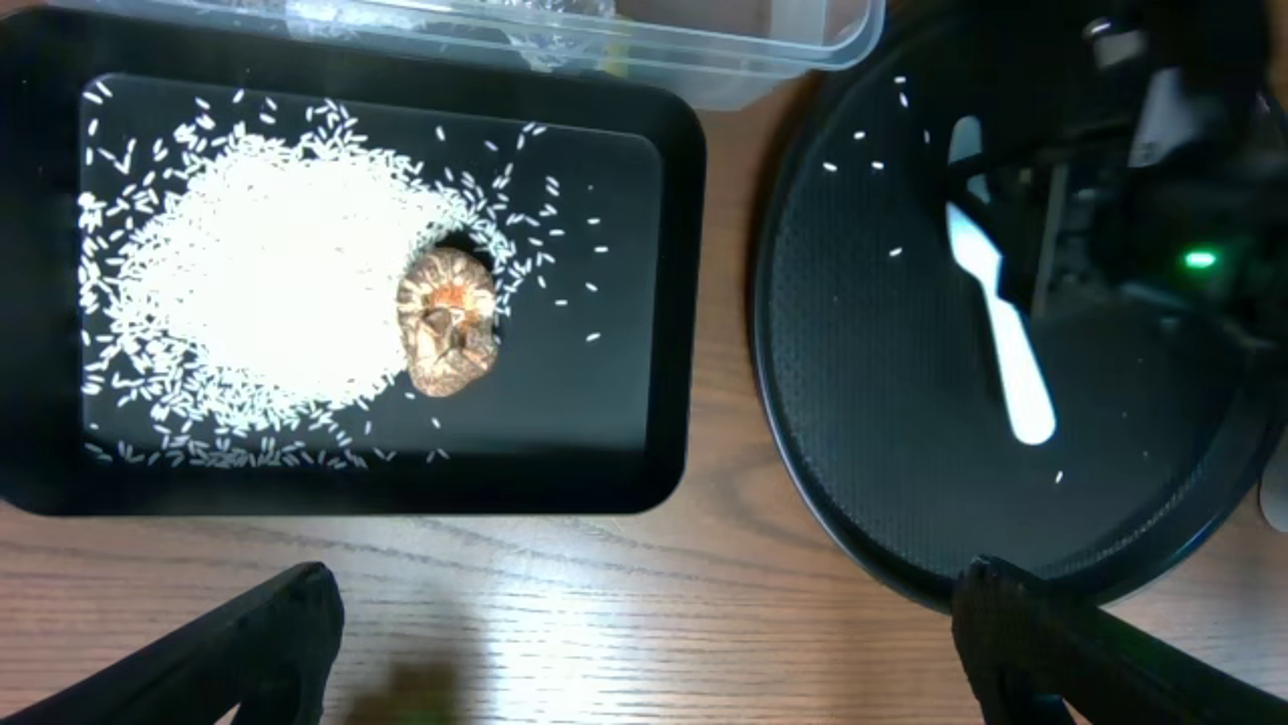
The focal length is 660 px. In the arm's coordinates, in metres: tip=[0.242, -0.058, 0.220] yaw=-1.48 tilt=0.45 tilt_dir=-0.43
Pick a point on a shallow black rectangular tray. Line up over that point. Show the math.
Shallow black rectangular tray: at (566, 429)
Going straight down, the gripper lands at: (538, 399)
Error right in the image ≈ 0.014 m
Error up in the image ≈ -0.015 m
Image right, in the arm's axes = (cos(yaw), sin(yaw)) = (cos(-1.48), sin(-1.48)) = (0.091, -0.996)
Image up, in the arm's axes = (-sin(yaw), cos(yaw)) = (0.996, 0.091)
Move = error right × image right + error up × image up = 0.014 × (0.091, -0.996) + (-0.015) × (0.996, 0.091) = (-0.014, -0.015) m
Goal = tip + move = (0.242, -0.058) + (-0.014, -0.015) = (0.228, -0.073) m
Distance to move = √((-0.014)² + (-0.015)²) = 0.021 m
Already lined up (within 0.02 m)? 0.021 ≥ 0.02, so no
